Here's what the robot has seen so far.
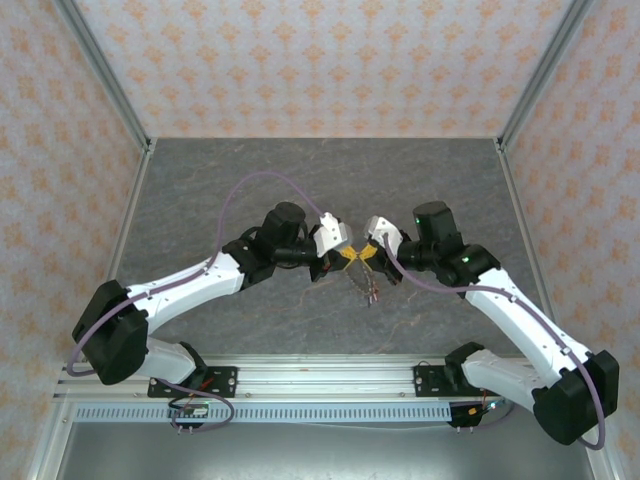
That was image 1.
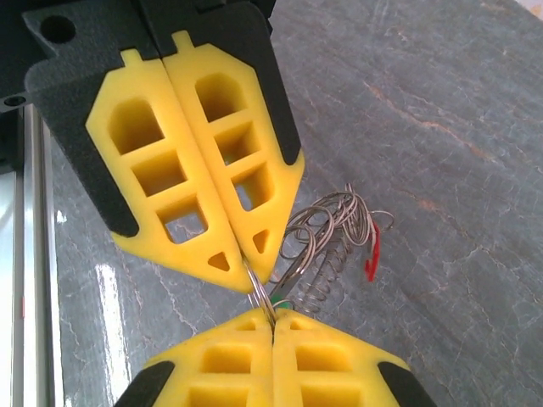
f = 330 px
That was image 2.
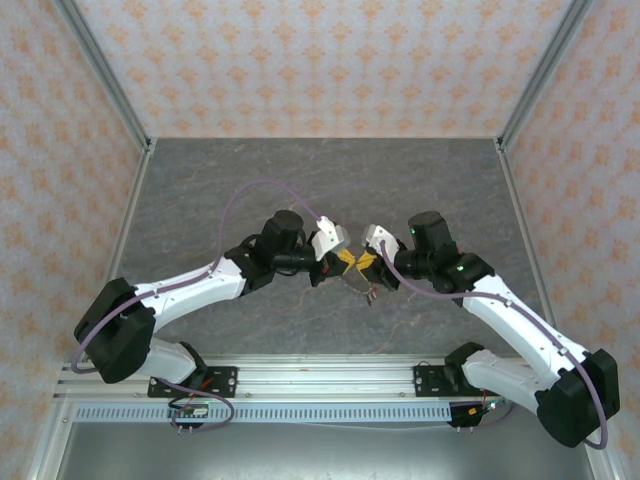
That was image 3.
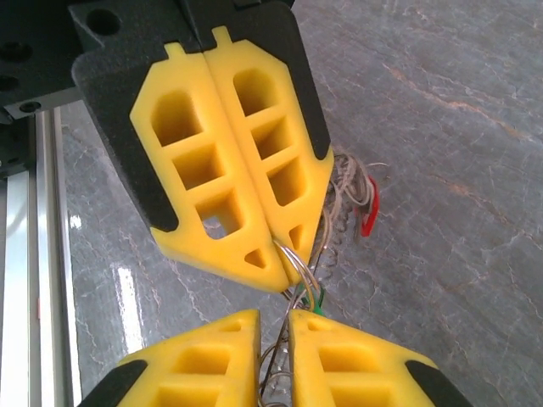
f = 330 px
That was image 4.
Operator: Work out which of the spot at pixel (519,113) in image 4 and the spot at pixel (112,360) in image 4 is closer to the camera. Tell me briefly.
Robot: Looks like the spot at pixel (112,360) in image 4.
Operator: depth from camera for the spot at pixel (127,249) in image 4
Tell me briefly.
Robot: Its depth is about 11.8 inches.
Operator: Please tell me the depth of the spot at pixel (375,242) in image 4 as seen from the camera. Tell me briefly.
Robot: I'd estimate 11.4 inches.
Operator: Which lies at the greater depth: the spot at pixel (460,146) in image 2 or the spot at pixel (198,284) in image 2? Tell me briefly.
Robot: The spot at pixel (460,146) in image 2 sits farther back.
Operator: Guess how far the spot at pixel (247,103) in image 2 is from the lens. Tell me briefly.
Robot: 3.2 inches from the camera.
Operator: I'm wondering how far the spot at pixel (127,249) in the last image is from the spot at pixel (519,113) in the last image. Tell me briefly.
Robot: Best guess: 16.7 inches.
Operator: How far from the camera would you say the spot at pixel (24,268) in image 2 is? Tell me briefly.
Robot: 12.1 inches, roughly.
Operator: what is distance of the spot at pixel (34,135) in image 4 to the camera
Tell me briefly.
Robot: About 14.6 inches from the camera.
